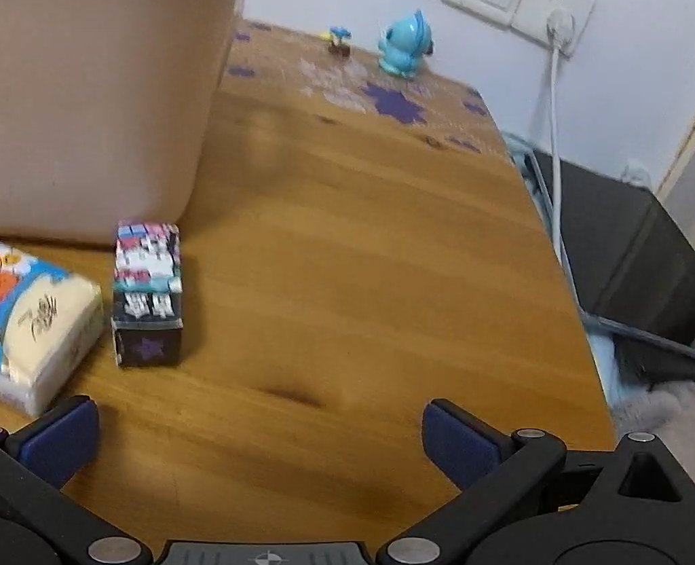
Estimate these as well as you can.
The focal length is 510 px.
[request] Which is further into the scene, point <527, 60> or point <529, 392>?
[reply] Point <527, 60>
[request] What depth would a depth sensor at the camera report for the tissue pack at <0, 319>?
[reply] 0.130 meters
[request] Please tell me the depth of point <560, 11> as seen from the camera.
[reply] 0.472 meters
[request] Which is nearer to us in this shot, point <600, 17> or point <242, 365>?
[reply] Point <242, 365>
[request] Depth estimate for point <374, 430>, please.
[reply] 0.175 meters
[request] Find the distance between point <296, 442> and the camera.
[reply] 0.162 meters
